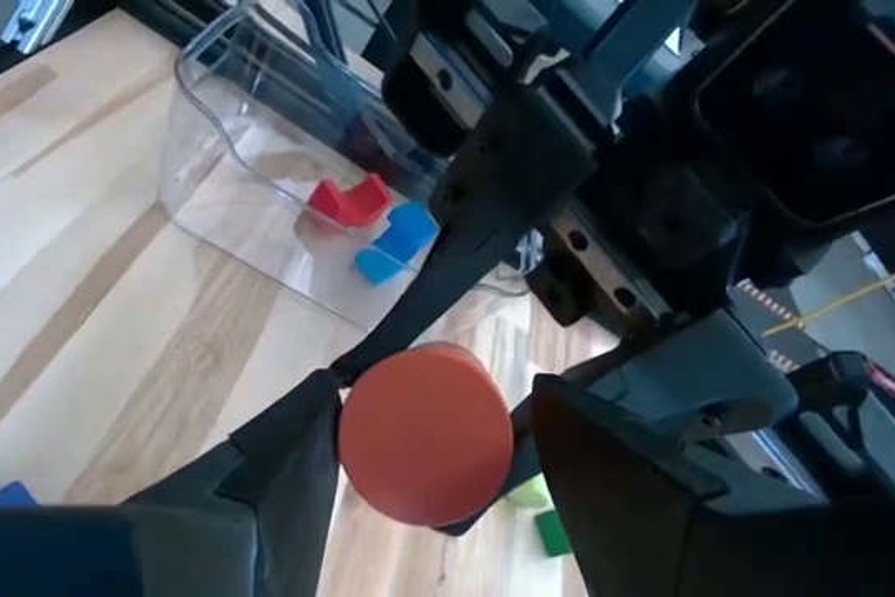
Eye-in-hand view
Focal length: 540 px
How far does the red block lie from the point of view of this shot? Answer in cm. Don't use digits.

Forty-four centimetres

